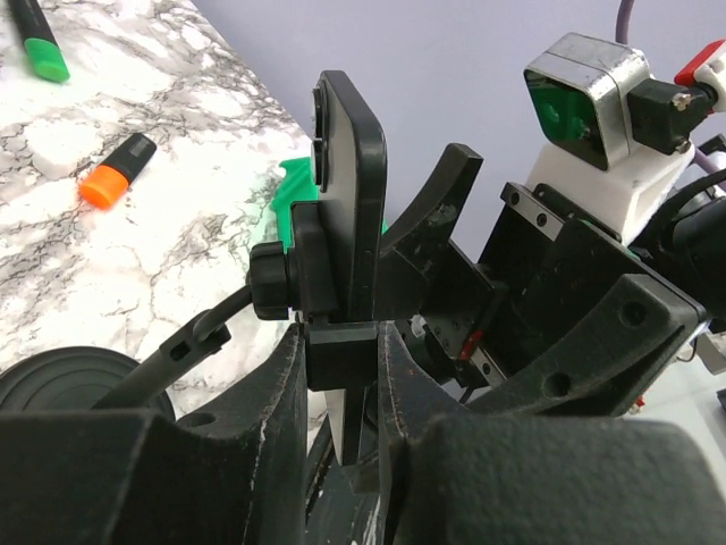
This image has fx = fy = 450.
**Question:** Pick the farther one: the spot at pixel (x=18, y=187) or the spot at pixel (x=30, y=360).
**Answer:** The spot at pixel (x=18, y=187).

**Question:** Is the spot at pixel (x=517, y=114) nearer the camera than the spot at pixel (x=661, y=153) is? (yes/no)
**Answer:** No.

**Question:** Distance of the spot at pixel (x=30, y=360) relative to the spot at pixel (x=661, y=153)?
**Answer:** Roughly 13.4 inches.

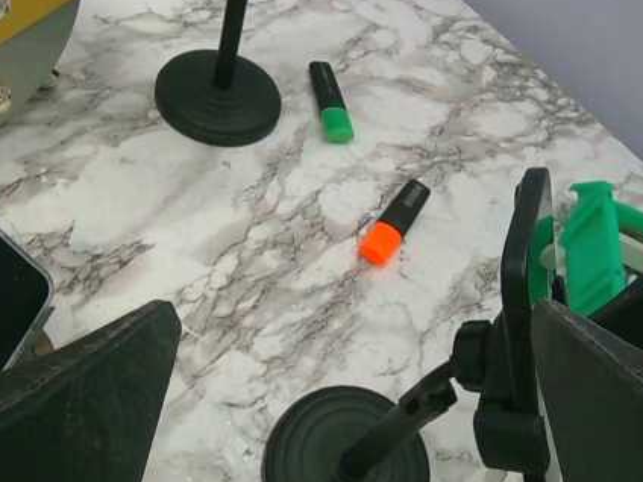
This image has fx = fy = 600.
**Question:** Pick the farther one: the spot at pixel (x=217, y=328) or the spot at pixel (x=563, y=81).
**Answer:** The spot at pixel (x=563, y=81).

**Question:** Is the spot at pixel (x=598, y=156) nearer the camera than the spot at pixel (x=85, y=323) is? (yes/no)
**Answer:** No.

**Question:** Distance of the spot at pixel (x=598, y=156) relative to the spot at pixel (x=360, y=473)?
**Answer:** Roughly 19.5 inches.

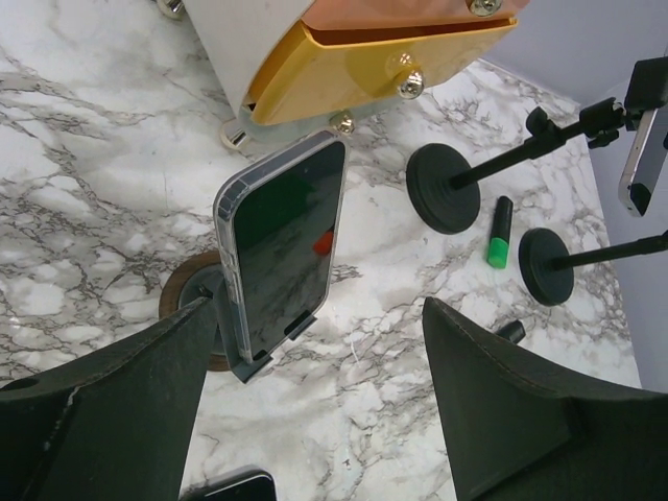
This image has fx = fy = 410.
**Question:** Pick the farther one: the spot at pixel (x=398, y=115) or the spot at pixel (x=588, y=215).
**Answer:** The spot at pixel (x=588, y=215).

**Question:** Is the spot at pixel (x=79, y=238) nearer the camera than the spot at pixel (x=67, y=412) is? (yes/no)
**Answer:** No.

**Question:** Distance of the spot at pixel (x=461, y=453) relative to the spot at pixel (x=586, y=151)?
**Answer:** Roughly 31.8 inches.

